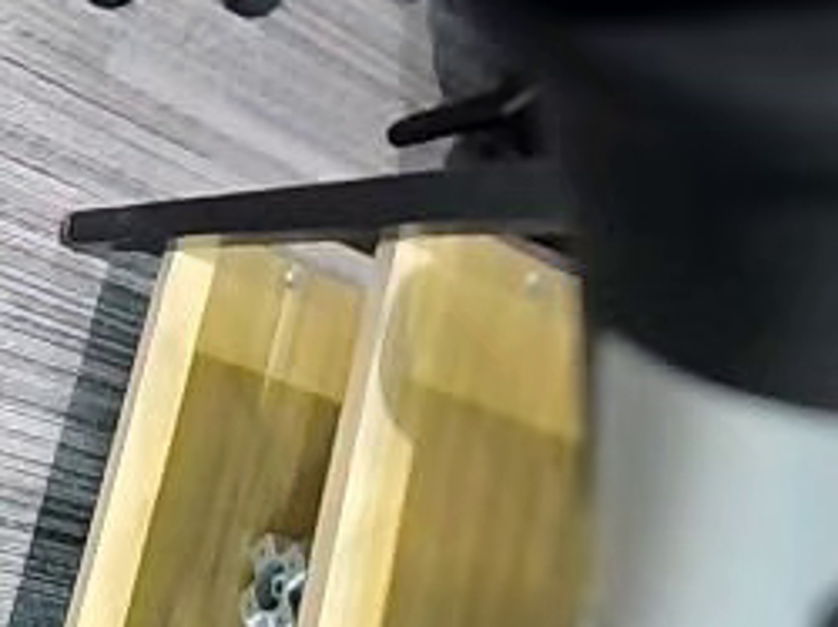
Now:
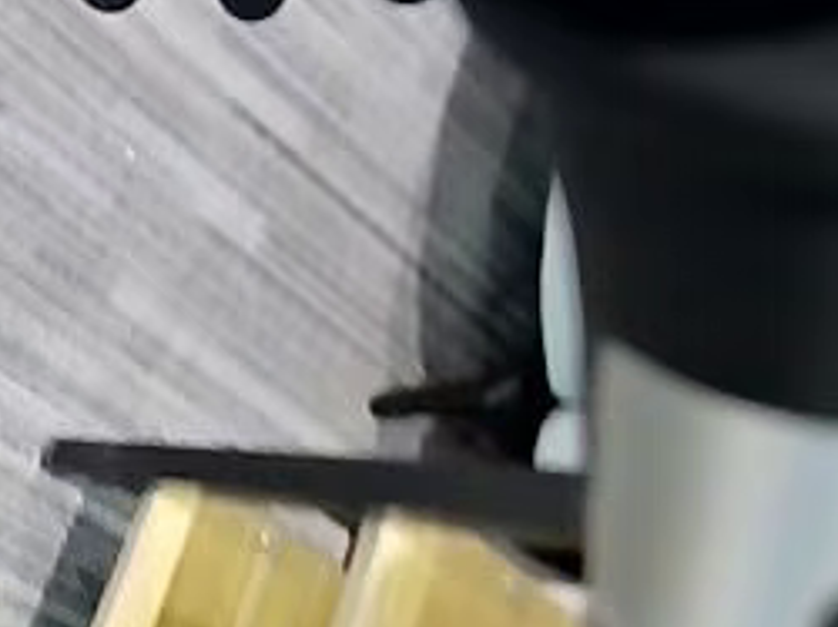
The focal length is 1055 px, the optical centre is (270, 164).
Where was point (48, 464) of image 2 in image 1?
[67, 238]
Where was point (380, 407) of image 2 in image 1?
[399, 137]
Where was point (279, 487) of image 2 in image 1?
[297, 226]
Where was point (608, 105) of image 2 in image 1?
on the gripper
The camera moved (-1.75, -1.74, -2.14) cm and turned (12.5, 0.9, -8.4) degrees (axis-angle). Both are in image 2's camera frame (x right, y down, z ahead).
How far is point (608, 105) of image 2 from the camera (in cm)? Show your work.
In image 1: it moves with the camera, so can't triangulate
Depth ≈ 5.8 cm
